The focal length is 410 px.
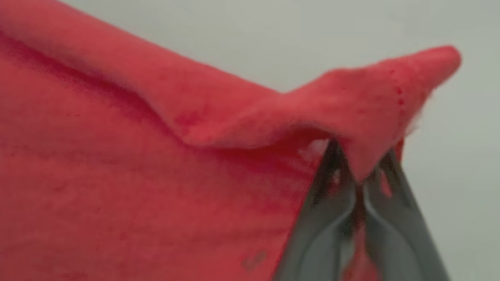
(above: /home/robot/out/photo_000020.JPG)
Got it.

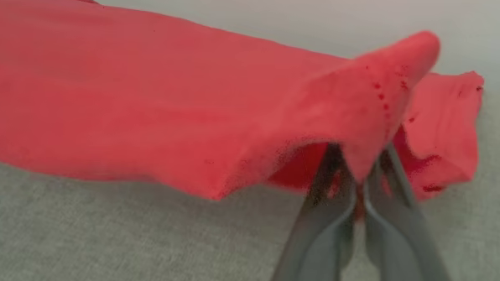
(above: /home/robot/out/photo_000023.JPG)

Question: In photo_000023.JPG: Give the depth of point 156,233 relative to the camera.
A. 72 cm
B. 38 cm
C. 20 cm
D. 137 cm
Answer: C

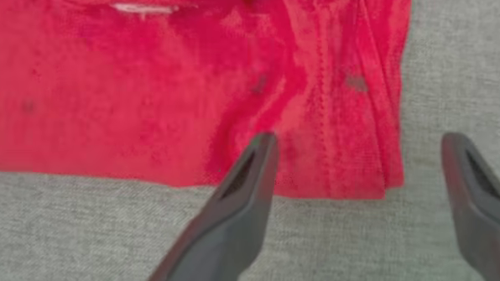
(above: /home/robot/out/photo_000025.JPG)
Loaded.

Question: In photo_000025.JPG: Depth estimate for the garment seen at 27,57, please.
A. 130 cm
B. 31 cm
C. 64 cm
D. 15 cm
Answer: D

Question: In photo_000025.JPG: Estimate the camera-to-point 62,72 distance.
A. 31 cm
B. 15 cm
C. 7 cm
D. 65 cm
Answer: B

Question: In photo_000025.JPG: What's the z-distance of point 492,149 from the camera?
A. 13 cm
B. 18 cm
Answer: A

